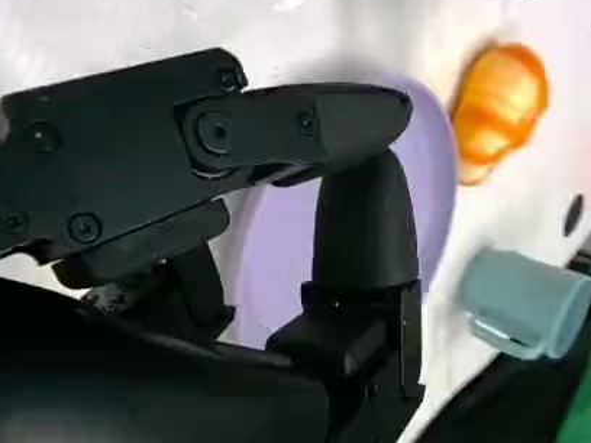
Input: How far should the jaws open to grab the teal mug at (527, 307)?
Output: roughly 11.2 cm
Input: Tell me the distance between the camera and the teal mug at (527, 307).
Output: Approximately 47.5 cm.
